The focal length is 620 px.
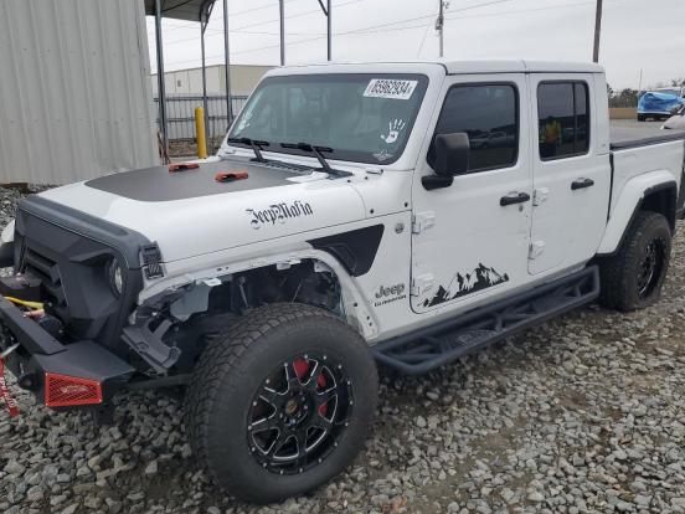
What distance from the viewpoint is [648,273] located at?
528 cm

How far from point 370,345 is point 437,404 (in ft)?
2.38

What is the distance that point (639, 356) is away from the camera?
4383mm

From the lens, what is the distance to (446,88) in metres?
3.35

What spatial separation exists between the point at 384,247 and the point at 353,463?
1.10 m

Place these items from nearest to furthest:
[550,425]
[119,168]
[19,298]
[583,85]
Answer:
[19,298] → [550,425] → [583,85] → [119,168]

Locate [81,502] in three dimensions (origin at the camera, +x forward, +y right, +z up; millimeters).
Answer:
(2861, -1200, -1126)

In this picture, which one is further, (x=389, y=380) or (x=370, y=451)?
(x=389, y=380)

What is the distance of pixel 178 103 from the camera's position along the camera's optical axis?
21082 millimetres

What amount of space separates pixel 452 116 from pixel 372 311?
1.16 m

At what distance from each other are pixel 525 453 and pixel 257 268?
1.70 meters

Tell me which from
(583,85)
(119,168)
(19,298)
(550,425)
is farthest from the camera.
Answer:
(119,168)

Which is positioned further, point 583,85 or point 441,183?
point 583,85

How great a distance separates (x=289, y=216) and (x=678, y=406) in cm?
264

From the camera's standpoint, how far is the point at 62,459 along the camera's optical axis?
3.16 meters

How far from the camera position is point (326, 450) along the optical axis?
114 inches

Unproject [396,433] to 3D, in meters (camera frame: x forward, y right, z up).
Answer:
(3.40, 0.30, -0.97)

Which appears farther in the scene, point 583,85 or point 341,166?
point 583,85

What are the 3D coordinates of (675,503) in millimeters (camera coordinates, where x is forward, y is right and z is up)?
(2828, 1524, -1127)

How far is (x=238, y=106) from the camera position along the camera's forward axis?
20751 millimetres

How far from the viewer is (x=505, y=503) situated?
2861 millimetres

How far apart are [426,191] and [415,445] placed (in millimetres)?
1338

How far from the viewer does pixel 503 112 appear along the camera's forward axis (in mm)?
3702
